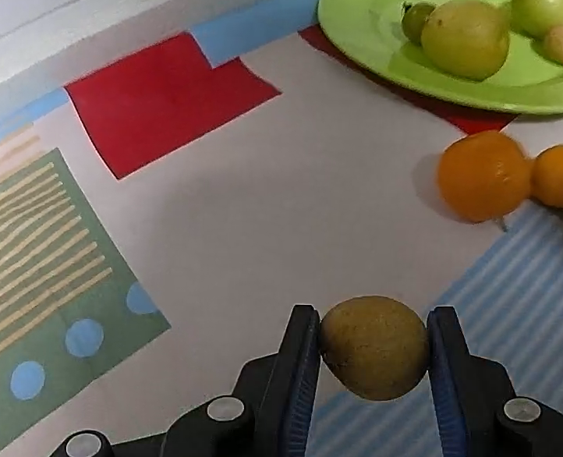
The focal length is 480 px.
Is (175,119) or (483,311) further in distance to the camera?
(175,119)

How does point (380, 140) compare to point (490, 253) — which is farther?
point (380, 140)

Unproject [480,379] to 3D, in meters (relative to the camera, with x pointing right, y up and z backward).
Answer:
(0.039, -0.031, -0.087)

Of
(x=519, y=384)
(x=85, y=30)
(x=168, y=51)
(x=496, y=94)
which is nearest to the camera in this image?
(x=519, y=384)

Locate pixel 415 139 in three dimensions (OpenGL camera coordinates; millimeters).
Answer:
(68, 46, -235)

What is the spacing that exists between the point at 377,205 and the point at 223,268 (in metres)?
0.07

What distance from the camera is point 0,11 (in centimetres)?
21.9

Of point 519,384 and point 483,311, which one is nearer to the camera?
point 519,384

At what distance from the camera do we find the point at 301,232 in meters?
0.20

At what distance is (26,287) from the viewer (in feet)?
0.64

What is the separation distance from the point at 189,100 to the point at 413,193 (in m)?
0.14

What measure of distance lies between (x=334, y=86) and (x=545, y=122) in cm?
12.5

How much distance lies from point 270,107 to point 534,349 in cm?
18.2

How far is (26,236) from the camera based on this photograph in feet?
0.70

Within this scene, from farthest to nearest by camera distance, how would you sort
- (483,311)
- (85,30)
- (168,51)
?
(168,51)
(85,30)
(483,311)

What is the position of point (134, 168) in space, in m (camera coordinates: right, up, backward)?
(-0.076, 0.029, -0.235)

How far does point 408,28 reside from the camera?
0.904 feet

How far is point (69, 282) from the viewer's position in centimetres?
19.5

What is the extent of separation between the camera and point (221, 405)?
0.275ft

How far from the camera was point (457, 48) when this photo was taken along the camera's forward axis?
232mm

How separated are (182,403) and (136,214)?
0.09 metres

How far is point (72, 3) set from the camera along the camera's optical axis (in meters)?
0.25

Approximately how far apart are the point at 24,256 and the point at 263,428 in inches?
6.82
